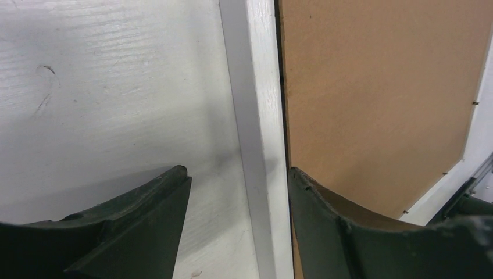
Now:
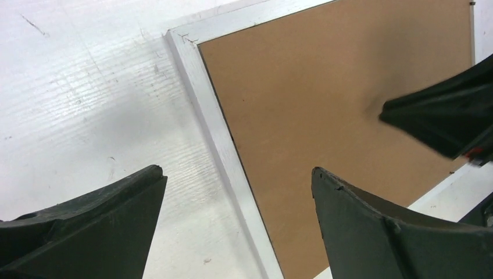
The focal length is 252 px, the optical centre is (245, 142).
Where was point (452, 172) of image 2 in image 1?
[445, 174]
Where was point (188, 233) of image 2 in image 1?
hidden
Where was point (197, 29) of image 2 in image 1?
out of view
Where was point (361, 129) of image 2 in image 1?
[402, 109]
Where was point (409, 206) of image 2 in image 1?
[410, 207]
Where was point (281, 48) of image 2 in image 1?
out of view
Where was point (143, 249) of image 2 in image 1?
on the gripper
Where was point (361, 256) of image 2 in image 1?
on the gripper
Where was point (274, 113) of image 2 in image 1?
[337, 57]
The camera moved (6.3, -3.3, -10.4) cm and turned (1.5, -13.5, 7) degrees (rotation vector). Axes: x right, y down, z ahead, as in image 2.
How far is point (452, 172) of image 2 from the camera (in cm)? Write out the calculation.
Same point in image 1: (445, 174)
Lens distortion: small
Without the rotation = (445, 174) rotated by (-1.5, 13.5, -7) degrees = (572, 155)
Disparity in x = 572 - 452 = 120 px
Pixels from centre = 572 - 245 = 327 px
Depth = (focal length · move right - pixels from centre · move ahead) / disparity = (252 · 6.3 - 327 · (-10.4)) / 120 = (1587.6 - (-3400.8)) / 120 = 4988.4 / 120 = 41.6 cm
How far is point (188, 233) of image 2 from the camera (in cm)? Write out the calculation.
Same point in image 1: hidden, so can't triangulate
Depth by eye ≈ 26.9 cm
